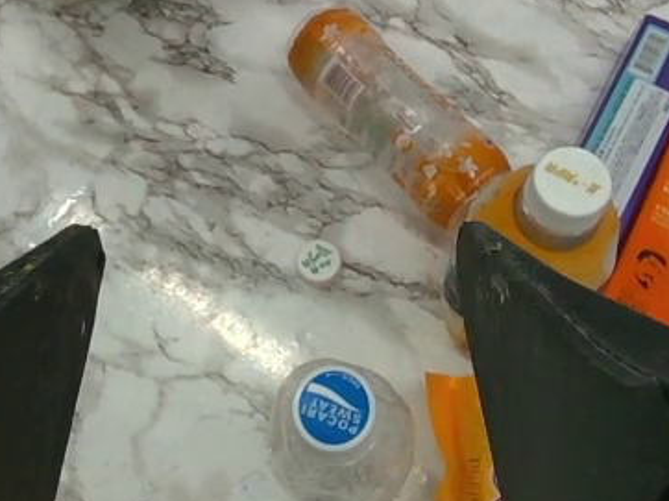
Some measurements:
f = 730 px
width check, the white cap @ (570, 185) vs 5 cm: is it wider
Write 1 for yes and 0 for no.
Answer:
0
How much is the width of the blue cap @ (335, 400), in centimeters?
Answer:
2.7 cm
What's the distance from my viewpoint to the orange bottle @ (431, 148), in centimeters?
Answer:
44.8 cm
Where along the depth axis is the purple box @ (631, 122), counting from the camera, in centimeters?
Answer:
47.9 cm
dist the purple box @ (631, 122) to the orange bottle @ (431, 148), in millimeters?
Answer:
143 mm
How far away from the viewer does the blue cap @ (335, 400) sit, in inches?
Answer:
9.7 in
